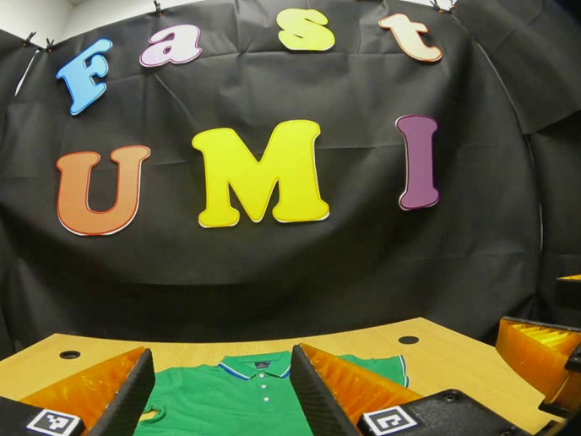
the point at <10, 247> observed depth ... 48.2 centimeters
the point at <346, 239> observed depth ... 68.4 centimeters
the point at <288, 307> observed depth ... 65.5 centimeters
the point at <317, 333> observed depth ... 66.7 centimeters
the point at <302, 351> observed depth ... 14.0 centimeters
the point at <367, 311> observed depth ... 69.9 centimeters
